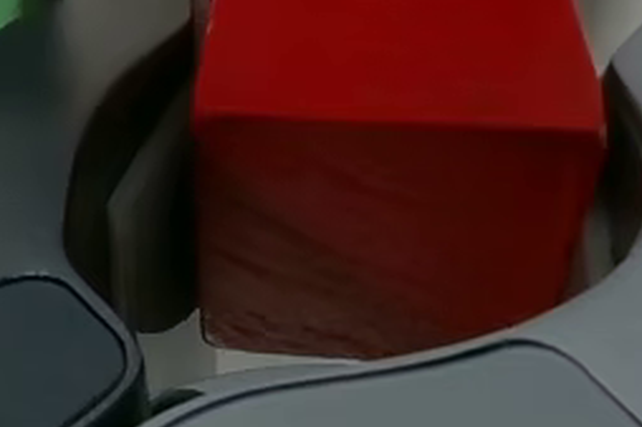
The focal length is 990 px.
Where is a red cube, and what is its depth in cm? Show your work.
Position in the image: (398, 122)
Edge pixels: (192, 128), (604, 139)
Size in the image = √((604 − 192)² + (139 − 128)²) = 412 px
Physical size ≈ 3.8 cm
Depth = focal length × physical size / size in the image = 990 × 3.8 / 412 = 9.1 cm
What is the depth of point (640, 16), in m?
0.163
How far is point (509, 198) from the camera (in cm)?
9.5
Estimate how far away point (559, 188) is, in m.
0.094
